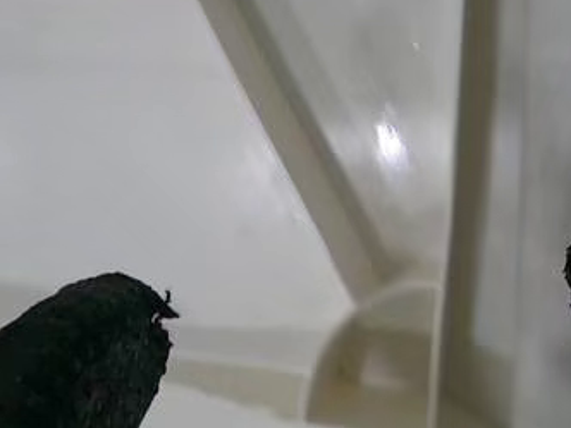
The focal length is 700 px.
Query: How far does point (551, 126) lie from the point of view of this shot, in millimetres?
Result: approx. 126 mm
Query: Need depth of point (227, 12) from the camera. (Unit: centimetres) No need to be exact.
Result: approx. 16 cm
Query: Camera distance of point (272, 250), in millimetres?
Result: approx. 172 mm
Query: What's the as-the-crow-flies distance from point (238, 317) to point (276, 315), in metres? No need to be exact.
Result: approx. 0.01 m
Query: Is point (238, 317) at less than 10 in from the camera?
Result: yes
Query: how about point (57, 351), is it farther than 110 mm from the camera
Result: no
